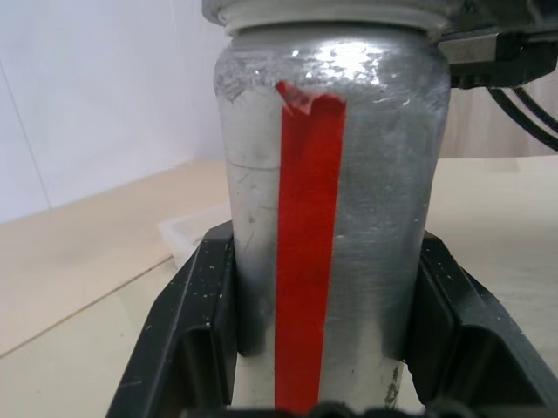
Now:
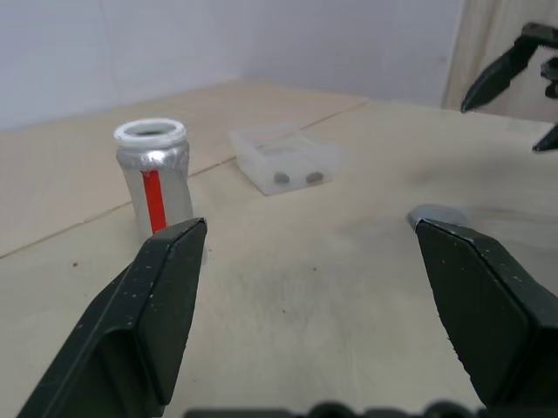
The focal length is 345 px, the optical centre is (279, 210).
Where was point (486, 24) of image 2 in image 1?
hidden
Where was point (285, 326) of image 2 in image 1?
out of view
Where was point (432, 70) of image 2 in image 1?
hidden
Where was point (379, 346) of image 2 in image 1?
out of view
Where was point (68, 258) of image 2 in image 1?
out of view
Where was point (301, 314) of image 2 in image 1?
out of view
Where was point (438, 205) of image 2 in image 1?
hidden
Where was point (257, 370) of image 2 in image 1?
out of view
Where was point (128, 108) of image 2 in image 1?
[60, 210]
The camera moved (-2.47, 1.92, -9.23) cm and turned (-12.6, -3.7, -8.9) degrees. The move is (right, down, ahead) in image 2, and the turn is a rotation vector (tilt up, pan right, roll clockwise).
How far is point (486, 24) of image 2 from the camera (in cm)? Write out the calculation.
In image 1: hidden, so can't triangulate
Depth: about 94.2 cm
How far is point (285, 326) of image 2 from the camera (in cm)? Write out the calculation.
In image 1: out of view, so can't triangulate
Depth: about 21.7 cm
